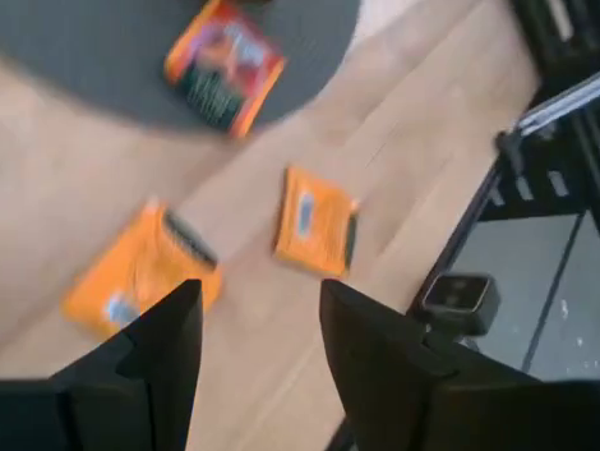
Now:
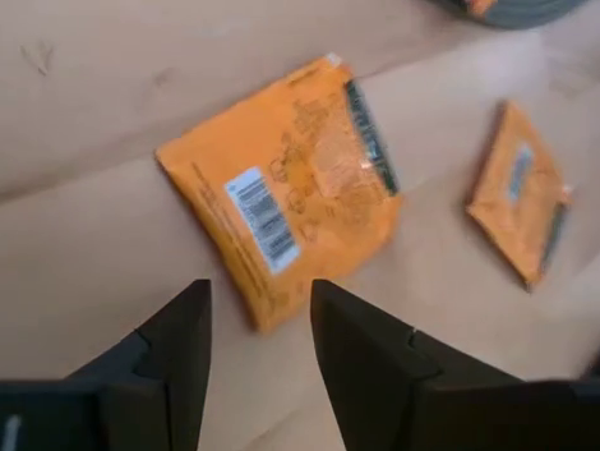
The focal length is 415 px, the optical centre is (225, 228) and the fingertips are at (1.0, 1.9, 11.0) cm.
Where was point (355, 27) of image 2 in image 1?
[164, 173]
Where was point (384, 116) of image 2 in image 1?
[200, 220]
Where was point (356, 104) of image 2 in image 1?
[174, 224]
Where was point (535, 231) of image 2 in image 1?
[335, 243]
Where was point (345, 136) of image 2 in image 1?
[169, 249]
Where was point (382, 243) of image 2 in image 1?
[215, 302]
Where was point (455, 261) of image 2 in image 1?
[278, 286]
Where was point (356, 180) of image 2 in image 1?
[183, 271]
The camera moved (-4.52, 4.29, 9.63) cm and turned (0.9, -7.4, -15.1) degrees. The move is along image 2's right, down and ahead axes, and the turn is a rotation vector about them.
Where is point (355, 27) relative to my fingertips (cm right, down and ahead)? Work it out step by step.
Same point in image 1: (164, 173)
Lens distortion: small
Corrected for the turn = (164, 173) rotated by (-0.9, 7.4, 15.1) degrees = (233, 173)
Disparity in y = 173 - 27 = 146 px
Pixels from centre = 173 - 228 = -55 px
Depth = (focal length * move down - pixels from centre * move ahead) / disparity = (415 * 4.29 - (-55) * 9.63) / 146 = (1780.35 - (-529.65)) / 146 = 2310 / 146 = 15.8 cm
Right of the camera = (x - centre x) * depth / focal length = (355 - 225) * 15.8 / 415 = 4.9 cm
Down from the camera = (y - centre y) * depth / focal length = (27 - 228) * 15.8 / 415 = -7.7 cm
From the fingertips = (right, down, depth) - fingertips = (4.9, -7.7, 15.8) - (1.0, 1.9, 11.0) = (3.9, -9.6, 4.8) cm
Is that point where the fingertips would close? no
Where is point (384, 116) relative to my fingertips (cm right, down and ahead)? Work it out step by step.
Same point in image 1: (200, 220)
Lens distortion: small
Corrected for the turn = (200, 220) rotated by (-0.9, 7.4, 15.1) degrees = (255, 227)
Disparity in x = 255 - 384 = -129 px
Pixels from centre = 255 - 225 = 30 px
Depth = (focal length * move right - pixels from centre * move ahead) / disparity = (415 * (-4.52) - 30 * 9.63) / (-129) = (-1875.8 - 288.9) / (-129) = -2164.7 / (-129) = 16.8 cm
Right of the camera = (x - centre x) * depth / focal length = (384 - 225) * 16.8 / 415 = 6.4 cm
Down from the camera = (y - centre y) * depth / focal length = (116 - 228) * 16.8 / 415 = -4.5 cm
From the fingertips = (right, down, depth) - fingertips = (6.4, -4.5, 16.8) - (1.0, 1.9, 11.0) = (5.4, -6.4, 5.8) cm
Is that point where the fingertips would close? no
